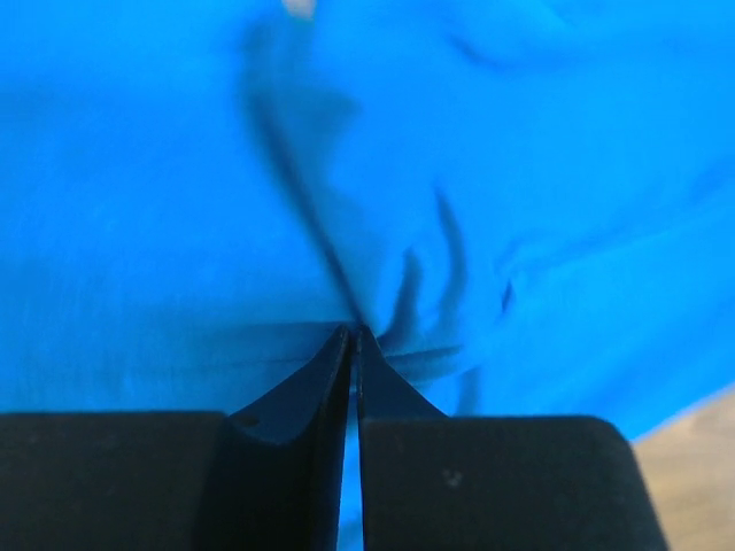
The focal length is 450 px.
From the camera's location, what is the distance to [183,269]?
0.448ft

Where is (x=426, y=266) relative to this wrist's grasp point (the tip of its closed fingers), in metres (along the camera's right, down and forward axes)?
(0.026, -0.024, 0.010)

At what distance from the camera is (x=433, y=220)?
157 millimetres

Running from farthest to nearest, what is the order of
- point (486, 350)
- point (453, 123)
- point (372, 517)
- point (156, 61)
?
point (486, 350) > point (453, 123) > point (156, 61) > point (372, 517)

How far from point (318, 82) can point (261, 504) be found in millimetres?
119

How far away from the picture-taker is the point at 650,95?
17.2cm

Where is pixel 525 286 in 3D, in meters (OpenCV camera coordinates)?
(0.061, 0.002, 0.176)

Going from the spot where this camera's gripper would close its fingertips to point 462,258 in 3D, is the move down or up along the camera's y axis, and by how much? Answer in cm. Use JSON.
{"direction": "up", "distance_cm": 2.7}

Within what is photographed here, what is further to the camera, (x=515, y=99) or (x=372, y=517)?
(x=515, y=99)

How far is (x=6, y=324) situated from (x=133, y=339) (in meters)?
0.034

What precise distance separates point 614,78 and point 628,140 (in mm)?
24

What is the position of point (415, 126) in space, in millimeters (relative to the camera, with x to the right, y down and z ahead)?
(15, -50, 146)

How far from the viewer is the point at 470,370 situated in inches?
6.93

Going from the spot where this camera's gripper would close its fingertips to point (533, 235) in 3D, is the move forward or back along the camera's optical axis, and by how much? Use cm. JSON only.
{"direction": "forward", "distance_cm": 2.2}

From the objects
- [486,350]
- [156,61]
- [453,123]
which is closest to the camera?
[156,61]

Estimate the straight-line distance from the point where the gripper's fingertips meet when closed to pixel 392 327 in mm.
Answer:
18

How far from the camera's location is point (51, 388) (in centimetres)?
13.6

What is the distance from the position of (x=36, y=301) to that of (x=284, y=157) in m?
0.083

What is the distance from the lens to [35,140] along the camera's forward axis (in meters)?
0.118

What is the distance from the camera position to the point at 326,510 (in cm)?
7.0

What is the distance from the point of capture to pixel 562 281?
18.2cm

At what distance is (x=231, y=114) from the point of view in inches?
5.09

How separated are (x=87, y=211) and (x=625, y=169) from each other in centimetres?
18.9

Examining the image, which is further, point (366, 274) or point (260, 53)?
point (366, 274)

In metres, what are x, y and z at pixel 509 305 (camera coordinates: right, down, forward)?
(0.054, 0.010, 0.175)

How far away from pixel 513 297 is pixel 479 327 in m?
0.018

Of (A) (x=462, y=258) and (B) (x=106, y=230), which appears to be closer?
(B) (x=106, y=230)
